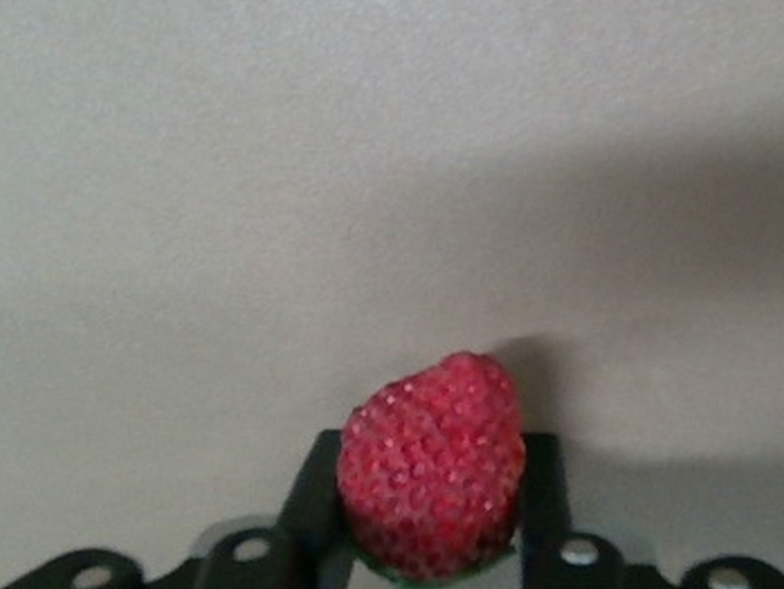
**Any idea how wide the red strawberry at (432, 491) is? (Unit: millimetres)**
29 millimetres.

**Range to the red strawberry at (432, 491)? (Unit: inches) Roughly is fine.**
5 inches.

